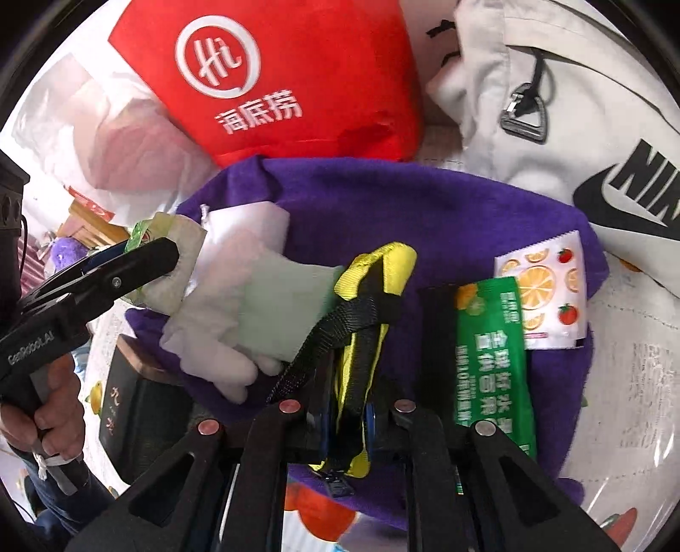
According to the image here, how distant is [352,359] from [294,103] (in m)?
0.182

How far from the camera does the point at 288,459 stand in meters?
0.065

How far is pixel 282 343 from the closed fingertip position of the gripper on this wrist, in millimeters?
49

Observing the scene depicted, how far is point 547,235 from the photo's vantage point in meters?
0.127

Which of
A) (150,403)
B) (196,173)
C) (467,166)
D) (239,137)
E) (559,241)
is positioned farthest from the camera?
(196,173)

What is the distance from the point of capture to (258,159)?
22.6cm

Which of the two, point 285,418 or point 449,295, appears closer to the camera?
point 285,418

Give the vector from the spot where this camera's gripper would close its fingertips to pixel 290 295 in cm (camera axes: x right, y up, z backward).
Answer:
(-3.6, 3.2, -3.5)

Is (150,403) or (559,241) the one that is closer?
(559,241)

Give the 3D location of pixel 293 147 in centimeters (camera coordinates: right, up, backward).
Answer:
(-4.7, 12.6, -20.7)

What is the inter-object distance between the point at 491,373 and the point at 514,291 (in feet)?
0.162

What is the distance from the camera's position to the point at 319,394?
0.083 meters

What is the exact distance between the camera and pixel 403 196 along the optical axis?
18.6cm

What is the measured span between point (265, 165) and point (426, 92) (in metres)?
0.162

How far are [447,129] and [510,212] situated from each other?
0.455 ft

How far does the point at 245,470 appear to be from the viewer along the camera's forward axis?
0.162 ft

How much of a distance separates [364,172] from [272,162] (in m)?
0.095

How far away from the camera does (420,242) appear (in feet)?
0.579

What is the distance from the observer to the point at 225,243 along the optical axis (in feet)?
0.546

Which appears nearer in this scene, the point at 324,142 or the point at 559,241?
the point at 559,241

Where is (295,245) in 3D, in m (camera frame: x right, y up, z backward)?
(-0.041, 0.036, -0.207)

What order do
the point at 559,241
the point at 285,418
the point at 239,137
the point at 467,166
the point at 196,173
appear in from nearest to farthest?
the point at 285,418, the point at 559,241, the point at 467,166, the point at 239,137, the point at 196,173

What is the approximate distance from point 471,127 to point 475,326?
14.5 centimetres

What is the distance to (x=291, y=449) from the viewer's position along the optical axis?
0.065 meters

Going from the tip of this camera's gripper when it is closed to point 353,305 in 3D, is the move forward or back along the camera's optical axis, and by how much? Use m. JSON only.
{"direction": "back", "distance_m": 0.037}

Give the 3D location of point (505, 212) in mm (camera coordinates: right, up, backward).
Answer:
(106, 51, -145)

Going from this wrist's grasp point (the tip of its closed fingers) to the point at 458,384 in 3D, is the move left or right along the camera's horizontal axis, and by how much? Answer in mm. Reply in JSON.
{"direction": "right", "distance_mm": 60}
